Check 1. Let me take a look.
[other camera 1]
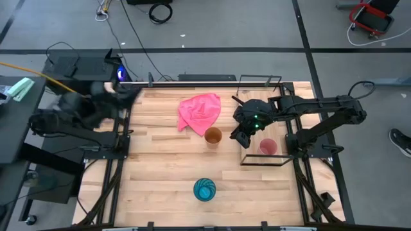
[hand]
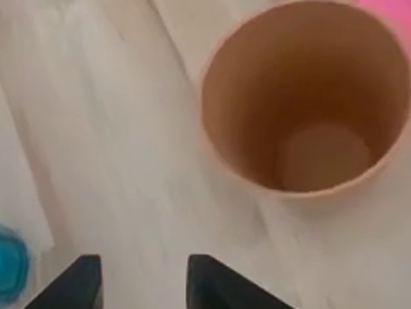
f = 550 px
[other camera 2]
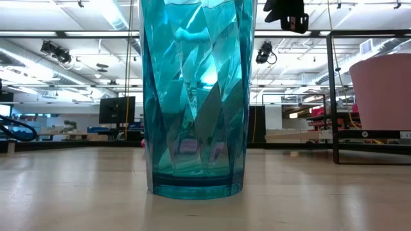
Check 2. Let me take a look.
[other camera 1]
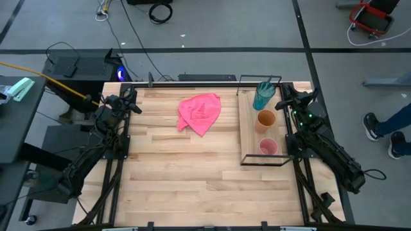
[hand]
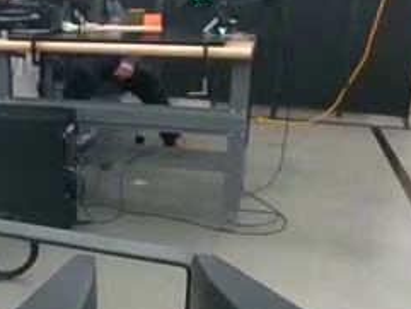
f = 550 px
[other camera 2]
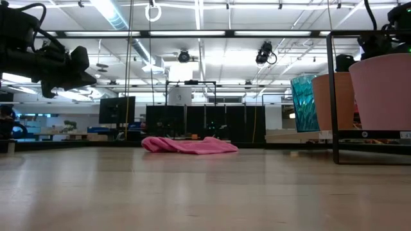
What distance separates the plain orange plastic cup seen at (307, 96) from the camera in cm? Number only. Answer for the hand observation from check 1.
32.0

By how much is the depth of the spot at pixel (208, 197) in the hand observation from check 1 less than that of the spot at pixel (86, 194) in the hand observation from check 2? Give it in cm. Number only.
267.2

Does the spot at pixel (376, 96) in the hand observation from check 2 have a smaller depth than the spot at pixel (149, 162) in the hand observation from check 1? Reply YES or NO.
NO.

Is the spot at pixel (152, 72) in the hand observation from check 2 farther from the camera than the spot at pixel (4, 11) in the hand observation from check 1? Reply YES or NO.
YES.

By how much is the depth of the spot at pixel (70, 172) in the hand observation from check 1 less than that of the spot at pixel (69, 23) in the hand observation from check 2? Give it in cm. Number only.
255.7

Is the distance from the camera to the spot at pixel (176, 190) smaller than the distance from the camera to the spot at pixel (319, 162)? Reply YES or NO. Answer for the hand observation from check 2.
YES.

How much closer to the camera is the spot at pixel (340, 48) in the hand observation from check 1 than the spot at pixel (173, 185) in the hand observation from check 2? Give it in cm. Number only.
311.0

